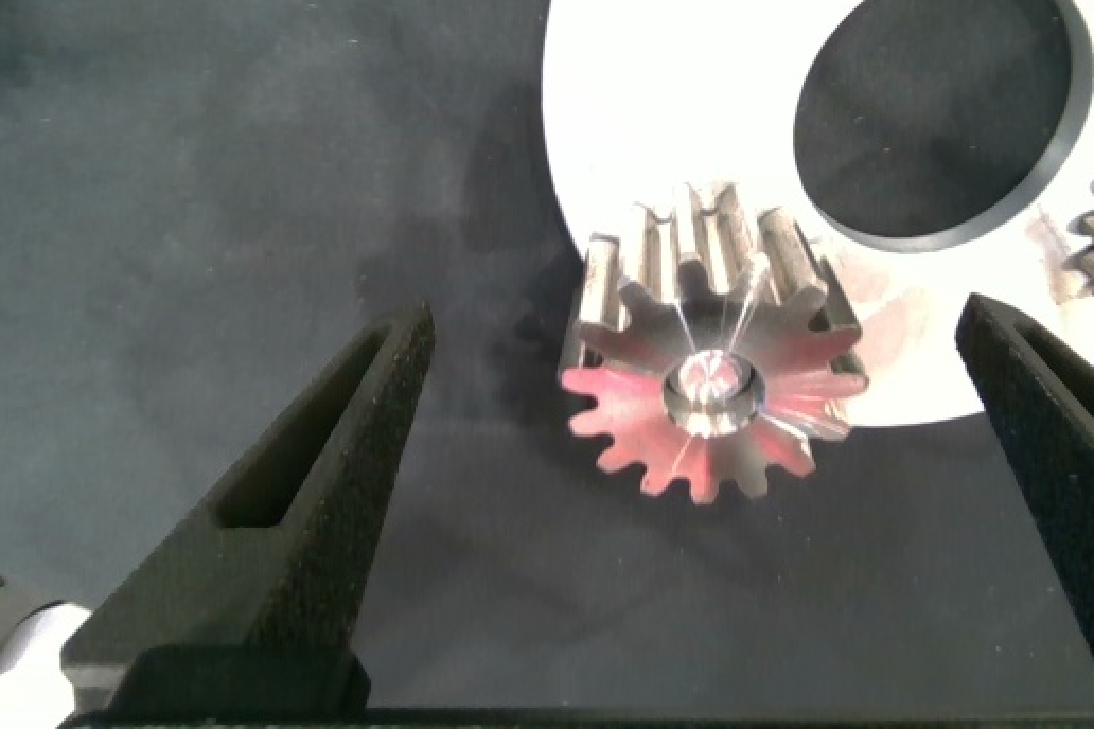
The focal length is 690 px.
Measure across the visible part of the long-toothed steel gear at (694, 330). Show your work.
True span ≈ 5.7 cm
Edge pixels: (641, 207), (765, 491)
Span in the image = √((765 - 641)² + (491 - 207)²) = 310 px
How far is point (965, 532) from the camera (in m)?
0.189
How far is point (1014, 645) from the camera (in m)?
0.216
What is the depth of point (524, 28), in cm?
12.0
